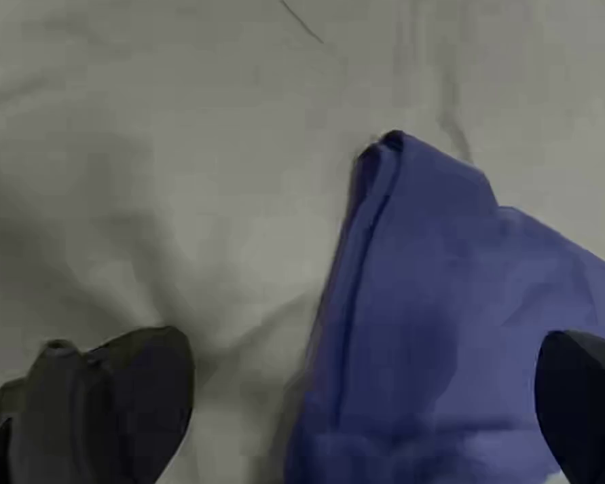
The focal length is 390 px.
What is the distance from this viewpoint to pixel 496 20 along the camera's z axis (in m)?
0.176

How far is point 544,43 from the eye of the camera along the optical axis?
8.63 inches

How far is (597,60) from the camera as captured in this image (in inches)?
13.04

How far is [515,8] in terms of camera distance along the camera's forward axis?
7.63 inches

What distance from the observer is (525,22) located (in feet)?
0.662
